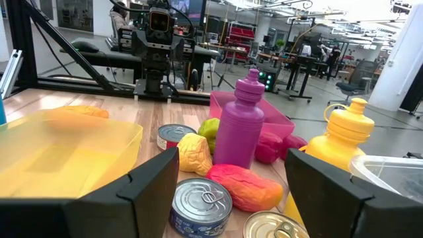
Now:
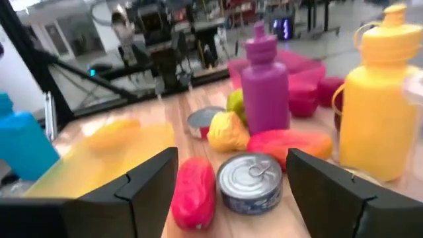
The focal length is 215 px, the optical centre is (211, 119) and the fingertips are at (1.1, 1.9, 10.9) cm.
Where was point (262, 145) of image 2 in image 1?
[221, 176]
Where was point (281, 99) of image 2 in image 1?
[251, 141]
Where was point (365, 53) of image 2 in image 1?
[329, 126]
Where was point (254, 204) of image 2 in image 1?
[198, 229]
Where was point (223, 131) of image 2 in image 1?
[190, 151]
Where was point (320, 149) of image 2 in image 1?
[271, 196]
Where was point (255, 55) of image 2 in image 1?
[241, 94]
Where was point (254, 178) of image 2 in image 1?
[206, 204]
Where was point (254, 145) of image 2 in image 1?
[214, 173]
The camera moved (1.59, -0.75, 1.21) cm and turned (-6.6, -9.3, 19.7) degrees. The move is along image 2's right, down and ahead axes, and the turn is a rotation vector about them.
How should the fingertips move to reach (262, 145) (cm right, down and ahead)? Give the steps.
Match in image 1: (221, 176)
Lens distortion: small
With the camera's turn undone = (221, 176) rotated by (6.6, 9.3, -19.7) degrees = (270, 139)
Disparity in x = 270 - 262 = 8 px, too small to triangulate
Depth ≈ 32.6 cm
Right of the camera = (x - centre x) · depth / focal length = (262 - 211) · 32.6 / 215 = 7.7 cm
Down from the camera = (y - centre y) · depth / focal length = (145 - 119) · 32.6 / 215 = 3.9 cm
Offset = (right, down, depth) - fingertips = (7.7, 3.9, 32.6) - (1.1, 1.9, 10.9) = (6.6, 2.0, 21.7) cm
Would closing now pinch that exact spot? no
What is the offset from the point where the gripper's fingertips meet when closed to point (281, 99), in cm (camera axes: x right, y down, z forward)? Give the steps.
Match in image 1: (251, 141)
Lens distortion: small
With the camera's turn undone = (251, 141) rotated by (6.6, 9.3, -19.7) degrees = (289, 95)
Disparity in x = 289 - 281 = 8 px, too small to triangulate
Depth ≈ 34.4 cm
Right of the camera = (x - centre x) · depth / focal length = (281 - 211) · 34.4 / 215 = 11.2 cm
Down from the camera = (y - centre y) · depth / focal length = (99 - 119) · 34.4 / 215 = -3.2 cm
Offset = (right, down, depth) - fingertips = (11.2, -3.2, 34.4) - (1.1, 1.9, 10.9) = (10.1, -5.1, 23.5) cm
Would closing now pinch that exact spot? no
